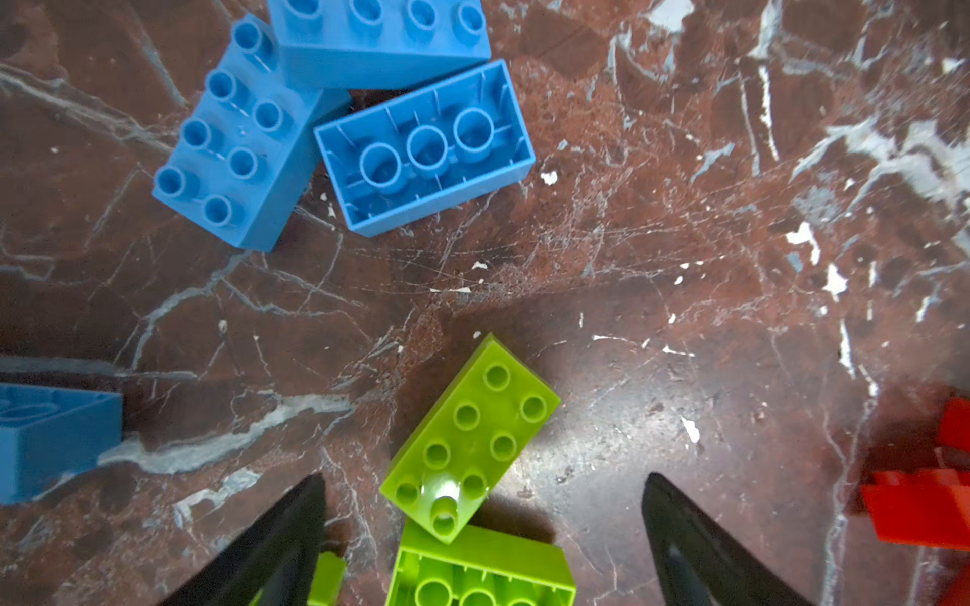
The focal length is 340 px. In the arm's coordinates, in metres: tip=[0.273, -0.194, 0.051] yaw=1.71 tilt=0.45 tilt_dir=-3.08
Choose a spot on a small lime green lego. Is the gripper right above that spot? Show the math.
Small lime green lego: pixel (490, 413)
Where the gripper would land: (476, 454)
Error right in the image: about 0.004 m
Error up in the image: about 0.015 m
Image right, in the arm's axes = (cos(yaw), sin(yaw)) = (cos(1.71), sin(1.71)) = (-0.139, 0.990)
Image up, in the arm's axes = (-sin(yaw), cos(yaw)) = (-0.990, -0.139)
Move = error right * image right + error up * image up = 0.004 * (-0.139, 0.990) + 0.015 * (-0.990, -0.139) = (-0.015, 0.002) m
Target = tip + move = (0.273, -0.194) + (-0.015, 0.002) = (0.258, -0.192) m
Length of the move = sqrt((-0.015)^2 + 0.002^2) = 0.015 m
Lined up (within 0.02 m)? 0.015 < 0.02, so yes
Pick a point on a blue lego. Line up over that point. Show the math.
Blue lego: pixel (234, 178)
Where the gripper would land: (476, 454)
Error right in the image: about -0.080 m
Error up in the image: about 0.089 m
Image right, in the arm's axes = (cos(yaw), sin(yaw)) = (cos(1.71), sin(1.71)) = (-0.139, 0.990)
Image up, in the arm's axes = (-sin(yaw), cos(yaw)) = (-0.990, -0.139)
Move = error right * image right + error up * image up = -0.080 * (-0.139, 0.990) + 0.089 * (-0.990, -0.139) = (-0.077, -0.092) m
Target = tip + move = (0.273, -0.194) + (-0.077, -0.092) = (0.196, -0.286) m
Length of the move = sqrt((-0.077)^2 + (-0.092)^2) = 0.120 m
Already lined up (within 0.02 m)? 0.120 >= 0.02, so no
